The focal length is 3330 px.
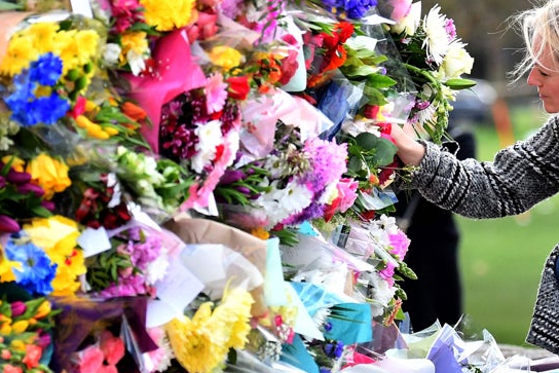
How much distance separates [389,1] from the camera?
1035 cm

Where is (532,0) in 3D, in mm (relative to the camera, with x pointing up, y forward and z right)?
(674, 12073, 918)

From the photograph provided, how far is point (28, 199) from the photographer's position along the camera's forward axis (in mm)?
7711

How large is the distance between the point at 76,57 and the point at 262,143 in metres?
1.57

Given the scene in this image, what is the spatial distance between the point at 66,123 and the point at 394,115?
3.02 metres

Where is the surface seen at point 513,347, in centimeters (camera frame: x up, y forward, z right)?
(-84, 1732, 122)

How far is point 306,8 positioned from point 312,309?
0.90m

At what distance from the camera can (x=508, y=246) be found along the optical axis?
46.7 metres

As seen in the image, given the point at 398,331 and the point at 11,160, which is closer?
the point at 11,160

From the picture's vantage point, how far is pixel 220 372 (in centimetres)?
878

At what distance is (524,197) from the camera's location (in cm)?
1164

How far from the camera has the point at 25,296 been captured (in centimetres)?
763

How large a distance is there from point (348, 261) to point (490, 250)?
35.6 meters

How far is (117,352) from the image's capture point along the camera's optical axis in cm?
828

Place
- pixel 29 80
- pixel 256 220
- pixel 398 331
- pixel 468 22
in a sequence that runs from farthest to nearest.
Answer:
pixel 468 22 > pixel 398 331 > pixel 256 220 > pixel 29 80

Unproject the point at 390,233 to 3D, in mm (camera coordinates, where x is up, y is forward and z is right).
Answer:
(-154, 10876, 364)

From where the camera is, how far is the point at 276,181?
929cm

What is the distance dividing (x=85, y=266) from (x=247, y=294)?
0.76 meters

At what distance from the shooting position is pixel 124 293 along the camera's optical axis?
8058 mm

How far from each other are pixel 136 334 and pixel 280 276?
60 cm

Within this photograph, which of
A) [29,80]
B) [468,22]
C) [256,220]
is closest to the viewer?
[29,80]

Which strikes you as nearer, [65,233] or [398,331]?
[65,233]

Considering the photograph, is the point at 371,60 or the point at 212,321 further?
the point at 371,60
